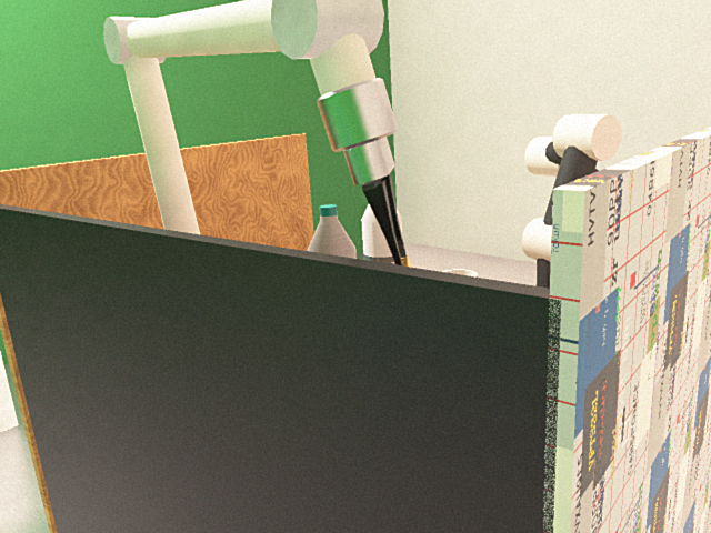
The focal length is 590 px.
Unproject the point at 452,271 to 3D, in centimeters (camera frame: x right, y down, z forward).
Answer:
(21.9, 1.1, 133.6)

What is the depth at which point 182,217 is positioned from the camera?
1052 mm

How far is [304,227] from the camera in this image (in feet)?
5.47

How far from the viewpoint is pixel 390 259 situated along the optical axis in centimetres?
129.0

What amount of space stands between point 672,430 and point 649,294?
270 mm

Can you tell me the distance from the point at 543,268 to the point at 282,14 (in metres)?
0.78

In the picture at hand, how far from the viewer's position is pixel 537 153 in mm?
1297

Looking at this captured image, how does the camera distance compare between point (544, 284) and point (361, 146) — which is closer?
point (361, 146)

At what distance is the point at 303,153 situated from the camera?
162.8 centimetres

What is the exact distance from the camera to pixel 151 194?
4.221 feet

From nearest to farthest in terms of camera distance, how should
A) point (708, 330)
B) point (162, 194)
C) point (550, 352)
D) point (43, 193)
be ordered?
1. point (550, 352)
2. point (708, 330)
3. point (162, 194)
4. point (43, 193)

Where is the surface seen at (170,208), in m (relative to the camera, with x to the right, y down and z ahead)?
(-0.327, -0.103, 1.048)

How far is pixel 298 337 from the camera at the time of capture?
0.56 meters

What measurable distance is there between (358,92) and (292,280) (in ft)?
0.63

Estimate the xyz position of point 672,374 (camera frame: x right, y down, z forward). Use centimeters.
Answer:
(35.0, 11.9, 65.4)

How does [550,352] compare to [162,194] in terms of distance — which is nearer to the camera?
[550,352]

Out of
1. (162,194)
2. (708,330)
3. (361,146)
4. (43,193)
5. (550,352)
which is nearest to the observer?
(550,352)

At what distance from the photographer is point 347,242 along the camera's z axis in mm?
1038

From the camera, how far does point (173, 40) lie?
841 mm

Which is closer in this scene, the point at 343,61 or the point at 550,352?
the point at 550,352

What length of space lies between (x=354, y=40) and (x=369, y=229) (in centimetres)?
72.1

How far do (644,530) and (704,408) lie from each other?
0.33 m

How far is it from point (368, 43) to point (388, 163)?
12.1 centimetres
